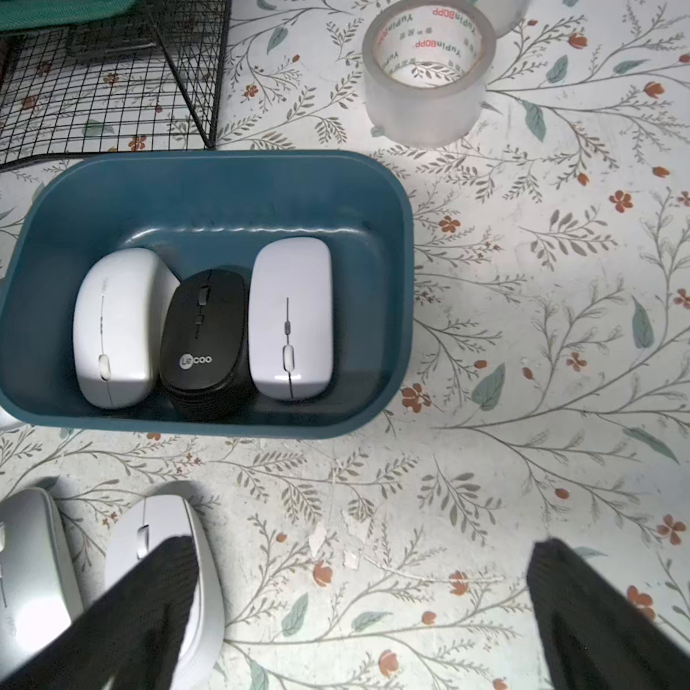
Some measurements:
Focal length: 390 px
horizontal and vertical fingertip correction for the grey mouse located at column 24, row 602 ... left 19.7 centimeters, down 13.6 centimeters
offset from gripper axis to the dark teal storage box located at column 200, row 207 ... left 12.6 centimeters, up 4.1 centimeters
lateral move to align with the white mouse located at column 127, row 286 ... left 16.4 centimeters
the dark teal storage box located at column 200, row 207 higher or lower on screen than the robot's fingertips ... higher
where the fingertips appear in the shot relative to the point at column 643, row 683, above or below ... above
